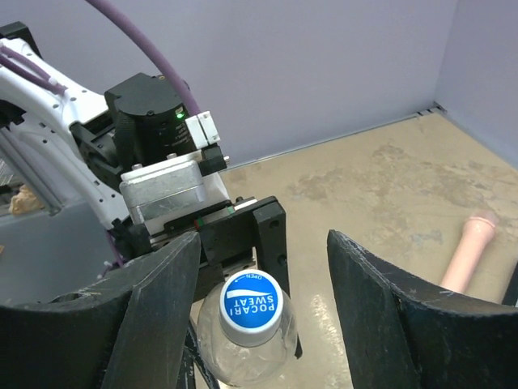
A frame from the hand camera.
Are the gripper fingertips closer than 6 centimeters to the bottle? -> Yep
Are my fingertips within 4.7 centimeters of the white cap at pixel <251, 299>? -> Yep
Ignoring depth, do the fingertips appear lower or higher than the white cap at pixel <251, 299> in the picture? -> Higher
